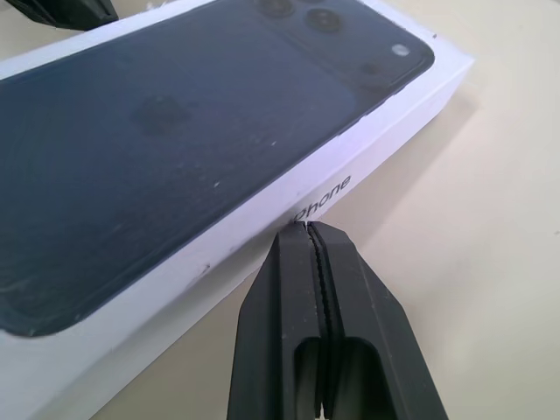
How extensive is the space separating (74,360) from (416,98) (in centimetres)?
11.5

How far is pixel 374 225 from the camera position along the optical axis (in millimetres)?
129

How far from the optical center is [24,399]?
6.4cm

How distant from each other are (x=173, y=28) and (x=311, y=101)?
2.18 inches

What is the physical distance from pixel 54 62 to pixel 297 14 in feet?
0.272

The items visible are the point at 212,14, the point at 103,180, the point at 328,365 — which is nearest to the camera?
the point at 328,365

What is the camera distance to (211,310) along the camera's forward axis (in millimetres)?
100

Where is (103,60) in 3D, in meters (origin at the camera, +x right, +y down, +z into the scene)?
(-0.053, -0.046, 0.105)

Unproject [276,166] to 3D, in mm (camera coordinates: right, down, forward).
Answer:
(0, -11, 90)

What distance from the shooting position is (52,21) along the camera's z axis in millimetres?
127

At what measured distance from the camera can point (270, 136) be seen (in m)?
0.095

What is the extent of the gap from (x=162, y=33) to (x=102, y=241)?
0.250ft

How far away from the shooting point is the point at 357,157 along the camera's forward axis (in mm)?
100

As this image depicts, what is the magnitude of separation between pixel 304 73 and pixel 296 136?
0.086 ft

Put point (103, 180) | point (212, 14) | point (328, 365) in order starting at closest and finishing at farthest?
point (328, 365)
point (103, 180)
point (212, 14)

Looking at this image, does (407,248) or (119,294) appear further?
(407,248)

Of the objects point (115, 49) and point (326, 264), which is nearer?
point (326, 264)

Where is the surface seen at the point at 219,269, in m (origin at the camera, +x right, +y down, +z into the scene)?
(-0.013, 0.014, 0.083)

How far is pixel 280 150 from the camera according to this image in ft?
0.305

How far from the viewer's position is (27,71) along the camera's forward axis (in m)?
0.099

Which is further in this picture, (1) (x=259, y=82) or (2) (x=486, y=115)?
(2) (x=486, y=115)

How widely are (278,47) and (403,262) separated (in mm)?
86

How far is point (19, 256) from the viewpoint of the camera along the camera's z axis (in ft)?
0.239
